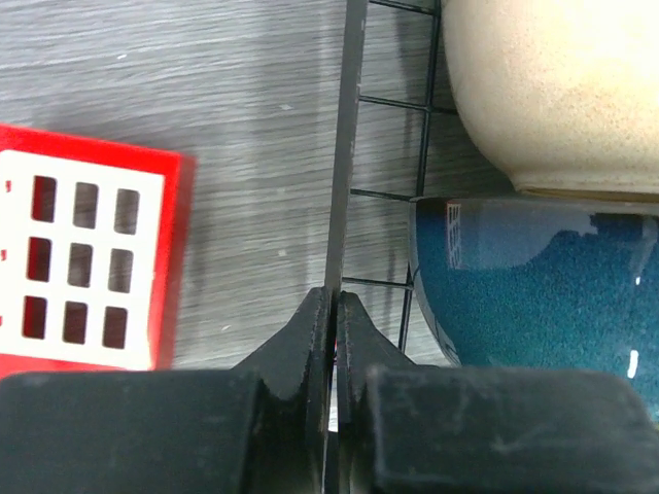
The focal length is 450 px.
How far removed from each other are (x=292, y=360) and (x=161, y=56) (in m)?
0.152

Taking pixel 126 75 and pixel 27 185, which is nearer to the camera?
pixel 27 185

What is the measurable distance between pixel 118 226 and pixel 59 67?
3.02 inches

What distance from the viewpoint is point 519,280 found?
97 millimetres

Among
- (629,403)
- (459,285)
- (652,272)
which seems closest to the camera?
(629,403)

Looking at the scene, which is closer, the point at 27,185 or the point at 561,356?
the point at 561,356

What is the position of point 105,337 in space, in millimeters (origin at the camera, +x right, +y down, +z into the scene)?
(-83, 33, 165)

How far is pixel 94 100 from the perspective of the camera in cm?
18.4

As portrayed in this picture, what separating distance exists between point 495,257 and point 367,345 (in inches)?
1.40

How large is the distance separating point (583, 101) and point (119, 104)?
17.0cm

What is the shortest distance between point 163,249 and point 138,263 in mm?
10

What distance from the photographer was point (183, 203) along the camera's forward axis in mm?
178

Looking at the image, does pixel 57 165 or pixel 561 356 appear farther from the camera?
pixel 57 165

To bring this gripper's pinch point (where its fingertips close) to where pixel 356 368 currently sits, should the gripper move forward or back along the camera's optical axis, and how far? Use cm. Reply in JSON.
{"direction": "back", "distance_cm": 6.6}

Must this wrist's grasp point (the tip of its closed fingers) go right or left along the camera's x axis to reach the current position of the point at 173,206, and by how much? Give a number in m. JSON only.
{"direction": "left", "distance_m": 0.056}

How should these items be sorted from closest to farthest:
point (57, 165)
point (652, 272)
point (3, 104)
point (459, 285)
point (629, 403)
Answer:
1. point (629, 403)
2. point (652, 272)
3. point (459, 285)
4. point (57, 165)
5. point (3, 104)

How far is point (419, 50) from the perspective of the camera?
0.628 feet

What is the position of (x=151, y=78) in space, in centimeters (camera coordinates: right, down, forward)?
(-7.3, -6.9, 18.4)

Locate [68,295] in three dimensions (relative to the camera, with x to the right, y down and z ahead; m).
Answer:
(-0.095, 0.018, 0.162)

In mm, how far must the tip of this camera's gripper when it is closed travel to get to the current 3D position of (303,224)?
58

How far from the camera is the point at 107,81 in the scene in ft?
0.600

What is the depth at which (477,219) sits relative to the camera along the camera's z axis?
103mm

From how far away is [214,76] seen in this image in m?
0.186

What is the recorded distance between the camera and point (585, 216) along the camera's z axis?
8.8 cm

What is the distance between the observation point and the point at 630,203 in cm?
8.9

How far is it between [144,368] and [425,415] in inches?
6.27

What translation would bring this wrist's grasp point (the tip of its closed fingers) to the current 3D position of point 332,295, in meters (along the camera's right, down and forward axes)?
(0.001, -0.003, -0.006)
